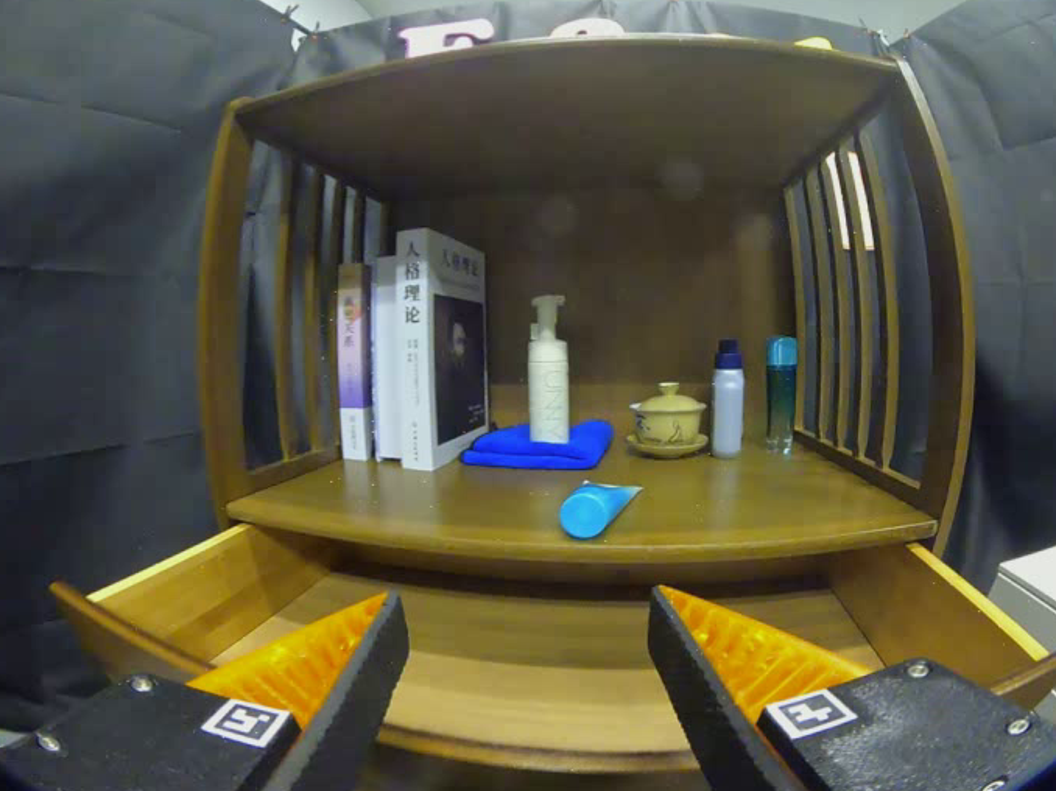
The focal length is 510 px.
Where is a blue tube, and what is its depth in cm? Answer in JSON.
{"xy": [598, 500], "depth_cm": 29.9}
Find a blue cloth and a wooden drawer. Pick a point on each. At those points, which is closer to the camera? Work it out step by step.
Blue cloth: pixel (508, 450), depth ~ 50.0 cm
Wooden drawer: pixel (528, 726), depth ~ 24.5 cm
Compare the depths: 24.5 < 50.0
Closer: wooden drawer
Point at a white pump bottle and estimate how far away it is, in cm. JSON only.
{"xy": [549, 349], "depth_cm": 53.7}
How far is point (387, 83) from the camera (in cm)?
31.4
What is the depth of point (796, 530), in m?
0.284
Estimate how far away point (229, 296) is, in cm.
34.3
